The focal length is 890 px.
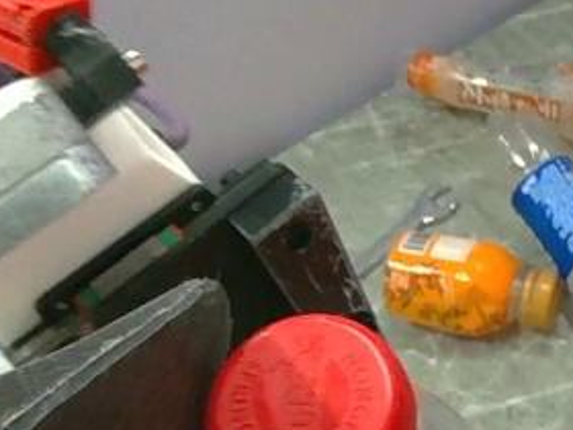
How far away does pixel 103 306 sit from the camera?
220mm

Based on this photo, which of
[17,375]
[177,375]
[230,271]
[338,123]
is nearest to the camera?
[17,375]

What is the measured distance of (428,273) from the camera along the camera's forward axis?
606 millimetres

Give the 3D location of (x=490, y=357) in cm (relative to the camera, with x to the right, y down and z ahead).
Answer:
(14.3, 10.0, 61.1)

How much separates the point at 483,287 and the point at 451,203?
12.2cm

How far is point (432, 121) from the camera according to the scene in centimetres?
75.5

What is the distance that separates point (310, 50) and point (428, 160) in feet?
0.461

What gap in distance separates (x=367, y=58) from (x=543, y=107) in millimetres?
192

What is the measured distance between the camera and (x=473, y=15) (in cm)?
80.1

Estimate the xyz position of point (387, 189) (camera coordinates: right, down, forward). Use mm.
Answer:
(85, -21, 735)

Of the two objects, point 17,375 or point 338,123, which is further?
point 338,123

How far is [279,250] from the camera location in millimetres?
225

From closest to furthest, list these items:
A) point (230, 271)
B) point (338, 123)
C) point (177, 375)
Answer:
point (177, 375), point (230, 271), point (338, 123)

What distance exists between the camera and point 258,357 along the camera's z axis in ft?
0.436

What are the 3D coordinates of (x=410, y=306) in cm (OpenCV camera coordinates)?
(8.8, 6.4, 62.1)

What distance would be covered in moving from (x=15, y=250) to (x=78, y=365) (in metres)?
0.107

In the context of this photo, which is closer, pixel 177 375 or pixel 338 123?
pixel 177 375

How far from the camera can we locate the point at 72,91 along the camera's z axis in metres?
0.190

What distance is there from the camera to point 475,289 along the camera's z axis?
0.590 meters

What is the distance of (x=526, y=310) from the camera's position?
0.582 metres

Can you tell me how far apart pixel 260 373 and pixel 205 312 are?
1.8 cm

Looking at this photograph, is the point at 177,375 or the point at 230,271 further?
the point at 230,271

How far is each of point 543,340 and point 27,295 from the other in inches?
17.86
